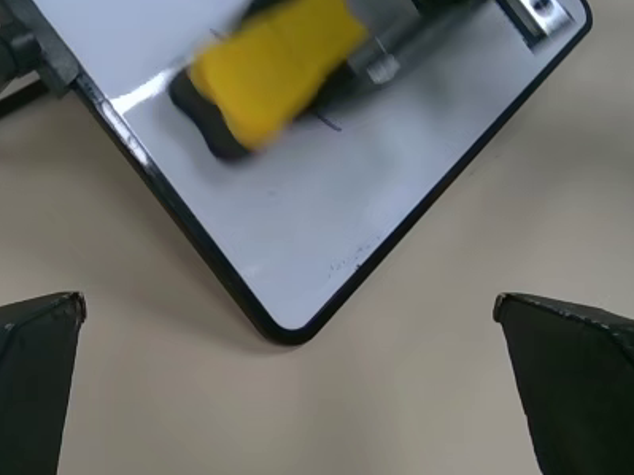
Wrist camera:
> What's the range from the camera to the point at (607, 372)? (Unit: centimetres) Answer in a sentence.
The point at (607, 372) sits 7.9 cm from the camera.
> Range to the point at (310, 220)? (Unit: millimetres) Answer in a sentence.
The point at (310, 220) appears at a camera distance of 209 mm.
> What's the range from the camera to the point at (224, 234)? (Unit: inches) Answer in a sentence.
The point at (224, 234) has a depth from the camera of 7.4 in.
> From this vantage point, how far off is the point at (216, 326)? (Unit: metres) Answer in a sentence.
The camera sees the point at (216, 326) at a depth of 0.198 m.
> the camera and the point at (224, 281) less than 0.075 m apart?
Nope
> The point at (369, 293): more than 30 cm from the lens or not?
Nope
